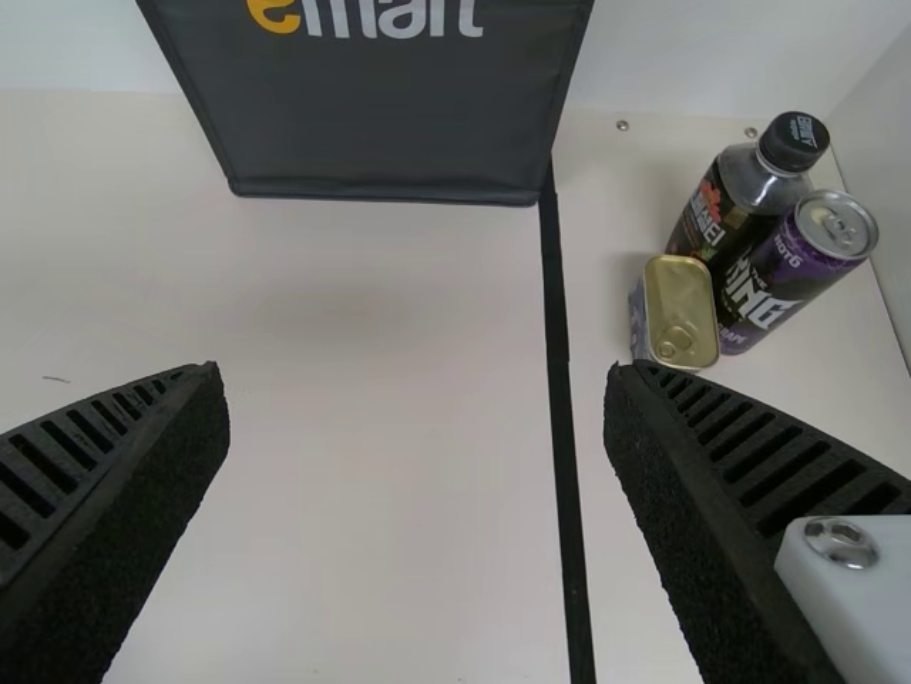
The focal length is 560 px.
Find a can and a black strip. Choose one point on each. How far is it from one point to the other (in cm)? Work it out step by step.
Can: at (827, 235), depth ≈ 35.4 cm
Black strip: at (551, 257), depth ≈ 51.4 cm
Difference in the image plane ≈ 15.1 cm
Depth difference = 51.4 − 35.4 = 16.0 cm
Distance = √(difference in the image plane² + depth difference²) = √(15.1² + 16.0²) = 22.0 cm
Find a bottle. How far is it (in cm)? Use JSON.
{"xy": [755, 181], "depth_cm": 39.4}
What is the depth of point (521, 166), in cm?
48.9
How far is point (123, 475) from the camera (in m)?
0.078
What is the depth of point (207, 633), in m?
0.373
